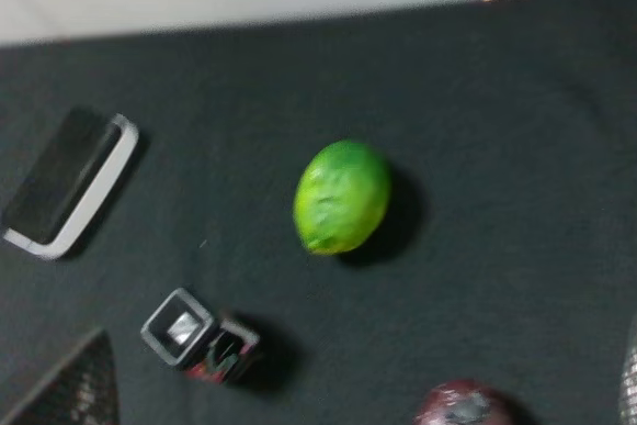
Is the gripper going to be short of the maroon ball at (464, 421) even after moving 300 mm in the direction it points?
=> no
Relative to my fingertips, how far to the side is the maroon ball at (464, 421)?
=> Looks like 6 cm to the right.
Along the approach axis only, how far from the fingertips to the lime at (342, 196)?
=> Approximately 32 cm.
